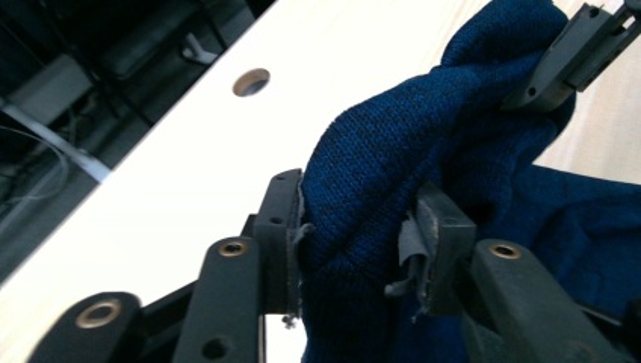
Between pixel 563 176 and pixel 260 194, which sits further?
pixel 260 194

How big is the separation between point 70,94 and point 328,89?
1.509 m

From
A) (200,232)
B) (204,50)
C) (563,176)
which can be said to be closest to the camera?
(563,176)

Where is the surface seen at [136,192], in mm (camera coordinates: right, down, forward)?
(-196, 12, 348)

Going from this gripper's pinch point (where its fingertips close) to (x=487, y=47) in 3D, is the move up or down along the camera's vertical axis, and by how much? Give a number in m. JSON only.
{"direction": "up", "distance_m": 0.049}

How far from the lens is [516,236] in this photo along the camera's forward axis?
0.208 meters

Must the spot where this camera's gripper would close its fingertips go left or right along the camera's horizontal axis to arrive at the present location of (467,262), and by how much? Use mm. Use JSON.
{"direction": "right", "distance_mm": 23}

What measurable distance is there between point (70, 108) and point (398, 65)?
5.887ft

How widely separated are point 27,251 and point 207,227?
1.567m

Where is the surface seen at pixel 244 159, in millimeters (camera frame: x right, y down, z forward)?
(-77, -22, 331)

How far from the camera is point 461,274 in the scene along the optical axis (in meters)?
0.071

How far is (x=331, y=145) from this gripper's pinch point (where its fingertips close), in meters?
0.034

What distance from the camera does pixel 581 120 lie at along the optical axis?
25.1 cm

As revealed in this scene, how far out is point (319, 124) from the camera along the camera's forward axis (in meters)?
0.327

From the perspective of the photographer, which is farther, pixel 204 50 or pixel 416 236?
pixel 204 50

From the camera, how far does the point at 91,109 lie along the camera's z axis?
1711 mm

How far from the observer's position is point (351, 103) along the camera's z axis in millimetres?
331

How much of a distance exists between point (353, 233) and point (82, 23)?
1327 millimetres

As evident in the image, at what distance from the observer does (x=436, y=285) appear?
7.4 cm

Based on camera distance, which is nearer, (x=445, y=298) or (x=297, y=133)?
(x=445, y=298)

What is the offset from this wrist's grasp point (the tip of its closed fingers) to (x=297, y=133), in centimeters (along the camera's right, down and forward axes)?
(-3.3, -5.5, 21.6)

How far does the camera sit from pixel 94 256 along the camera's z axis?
31.5 cm

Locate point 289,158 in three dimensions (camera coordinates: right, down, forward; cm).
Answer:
(-3.0, -2.3, 31.4)

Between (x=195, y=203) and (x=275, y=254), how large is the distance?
10.43 inches

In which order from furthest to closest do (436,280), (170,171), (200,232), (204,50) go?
(204,50), (170,171), (200,232), (436,280)

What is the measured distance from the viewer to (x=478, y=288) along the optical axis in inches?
2.55

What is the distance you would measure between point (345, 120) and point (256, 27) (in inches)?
17.82
